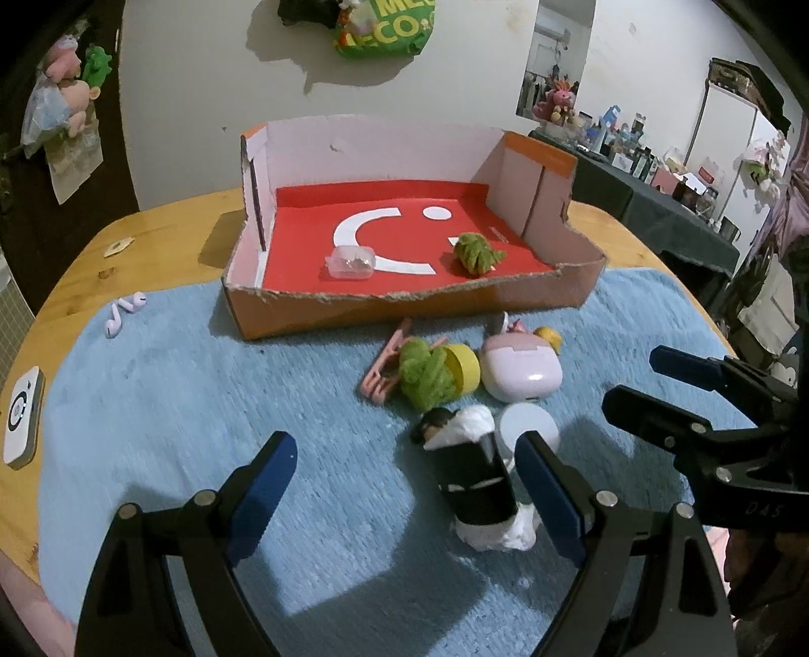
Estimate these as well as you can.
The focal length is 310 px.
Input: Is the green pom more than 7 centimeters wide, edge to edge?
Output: No
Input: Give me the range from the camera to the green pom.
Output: About 23.3 centimeters from the camera.
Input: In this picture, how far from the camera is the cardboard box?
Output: The depth is 17.5 centimeters.
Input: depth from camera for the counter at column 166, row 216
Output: About 32.6 centimeters from the camera.
